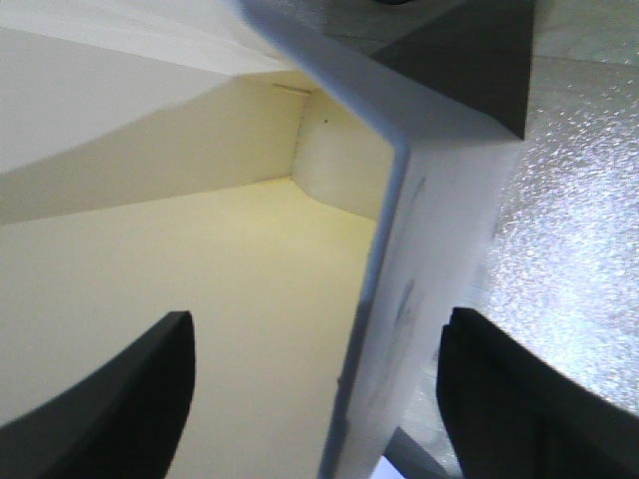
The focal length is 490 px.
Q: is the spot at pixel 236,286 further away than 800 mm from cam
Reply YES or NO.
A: NO
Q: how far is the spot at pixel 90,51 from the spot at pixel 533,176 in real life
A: 434 mm
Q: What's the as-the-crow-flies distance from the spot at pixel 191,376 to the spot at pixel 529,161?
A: 501 mm
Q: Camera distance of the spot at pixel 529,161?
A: 533 mm
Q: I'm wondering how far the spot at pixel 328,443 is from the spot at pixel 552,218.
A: 483 mm
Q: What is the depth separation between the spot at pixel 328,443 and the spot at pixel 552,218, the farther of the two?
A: 415 mm
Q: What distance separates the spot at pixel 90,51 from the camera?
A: 320 mm
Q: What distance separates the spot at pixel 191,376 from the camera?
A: 110 mm
